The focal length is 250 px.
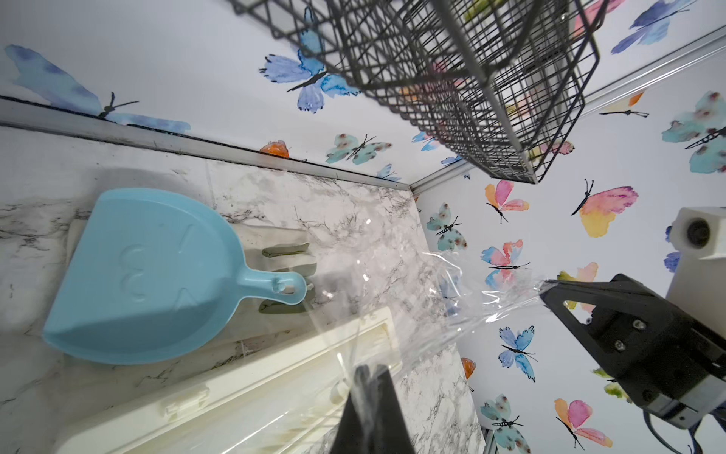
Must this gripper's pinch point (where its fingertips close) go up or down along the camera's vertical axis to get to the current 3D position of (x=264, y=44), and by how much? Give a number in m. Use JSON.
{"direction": "up", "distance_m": 0.223}

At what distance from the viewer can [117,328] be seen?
0.220 m

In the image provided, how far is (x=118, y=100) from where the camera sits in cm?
25.6

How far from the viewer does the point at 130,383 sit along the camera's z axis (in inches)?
8.78

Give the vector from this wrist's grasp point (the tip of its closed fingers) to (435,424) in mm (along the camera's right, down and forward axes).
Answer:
(154, 355, 475)

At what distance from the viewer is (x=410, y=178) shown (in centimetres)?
74.8

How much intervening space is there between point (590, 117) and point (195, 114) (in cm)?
80.8

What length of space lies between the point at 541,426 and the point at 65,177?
1.051m

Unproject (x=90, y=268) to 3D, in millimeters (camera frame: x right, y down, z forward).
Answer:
(-233, 29, 215)

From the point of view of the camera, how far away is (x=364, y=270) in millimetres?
526

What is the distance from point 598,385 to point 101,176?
3.298ft

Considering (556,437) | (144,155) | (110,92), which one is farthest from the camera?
(556,437)

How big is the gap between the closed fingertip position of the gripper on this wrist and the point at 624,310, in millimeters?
215

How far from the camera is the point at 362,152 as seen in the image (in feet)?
1.688

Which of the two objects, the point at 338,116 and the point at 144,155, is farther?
the point at 338,116

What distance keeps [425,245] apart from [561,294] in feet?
1.971

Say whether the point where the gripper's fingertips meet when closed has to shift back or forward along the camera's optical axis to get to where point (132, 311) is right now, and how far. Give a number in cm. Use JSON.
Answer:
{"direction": "forward", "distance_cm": 13.5}

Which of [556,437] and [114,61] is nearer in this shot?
[114,61]

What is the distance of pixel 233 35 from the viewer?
233mm

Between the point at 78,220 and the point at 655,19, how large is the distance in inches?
31.68

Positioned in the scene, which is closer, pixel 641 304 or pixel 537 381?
pixel 641 304

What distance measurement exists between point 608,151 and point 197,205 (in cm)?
82.3

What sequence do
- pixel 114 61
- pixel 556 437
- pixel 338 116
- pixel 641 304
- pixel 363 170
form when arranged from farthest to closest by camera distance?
pixel 556 437, pixel 363 170, pixel 338 116, pixel 114 61, pixel 641 304

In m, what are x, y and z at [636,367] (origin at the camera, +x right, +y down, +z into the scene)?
(0.198, 0.093, 0.185)

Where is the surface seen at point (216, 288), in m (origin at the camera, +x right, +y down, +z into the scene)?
(-0.168, 0.059, 0.285)

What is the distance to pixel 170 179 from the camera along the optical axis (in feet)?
0.971

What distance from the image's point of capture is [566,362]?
666 mm
